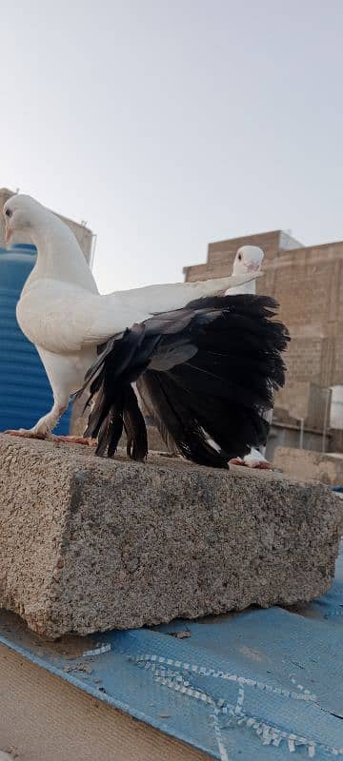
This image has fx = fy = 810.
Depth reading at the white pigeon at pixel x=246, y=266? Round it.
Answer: Approx. 84 centimeters.
